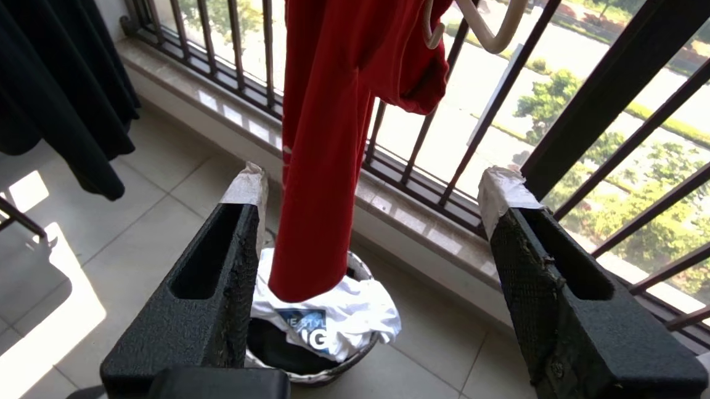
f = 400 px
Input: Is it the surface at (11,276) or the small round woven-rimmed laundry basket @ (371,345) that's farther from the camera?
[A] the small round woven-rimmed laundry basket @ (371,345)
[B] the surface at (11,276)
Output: B
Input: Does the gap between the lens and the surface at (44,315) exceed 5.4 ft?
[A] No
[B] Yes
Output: A
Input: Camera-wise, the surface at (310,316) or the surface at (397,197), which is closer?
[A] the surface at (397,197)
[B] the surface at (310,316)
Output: B
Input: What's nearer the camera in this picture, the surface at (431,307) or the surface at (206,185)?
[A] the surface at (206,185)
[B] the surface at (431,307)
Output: B
